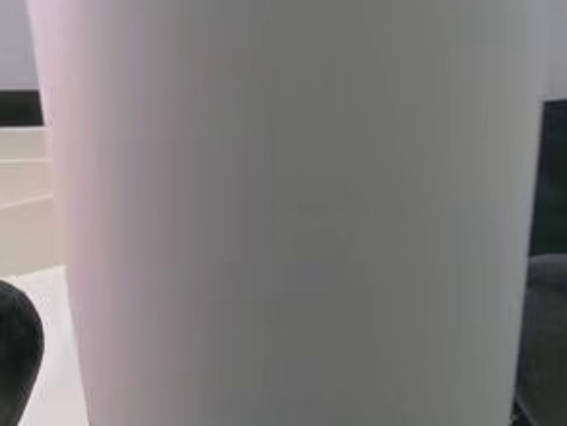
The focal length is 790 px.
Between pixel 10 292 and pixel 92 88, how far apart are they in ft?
0.143

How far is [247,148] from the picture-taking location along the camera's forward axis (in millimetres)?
57

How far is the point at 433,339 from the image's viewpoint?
6.6 centimetres

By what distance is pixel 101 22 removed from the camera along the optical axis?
56 millimetres

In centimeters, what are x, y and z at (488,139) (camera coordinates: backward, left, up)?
(-6.3, -1.6, 0.6)

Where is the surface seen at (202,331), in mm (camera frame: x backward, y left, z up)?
(-63, 7, -10)

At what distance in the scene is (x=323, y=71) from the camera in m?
0.055

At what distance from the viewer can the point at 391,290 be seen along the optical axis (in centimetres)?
6.3

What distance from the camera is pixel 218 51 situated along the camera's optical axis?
2.15 inches

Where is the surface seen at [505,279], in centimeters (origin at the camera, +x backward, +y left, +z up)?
(-6.8, -1.9, -0.6)

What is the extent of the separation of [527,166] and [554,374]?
3.0cm

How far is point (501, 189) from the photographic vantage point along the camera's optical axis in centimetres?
6.5

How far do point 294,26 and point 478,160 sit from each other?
0.019 metres

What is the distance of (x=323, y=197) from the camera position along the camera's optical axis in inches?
2.31

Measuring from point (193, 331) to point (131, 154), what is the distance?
0.050 ft

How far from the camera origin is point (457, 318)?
66 millimetres

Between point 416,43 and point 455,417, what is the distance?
33mm
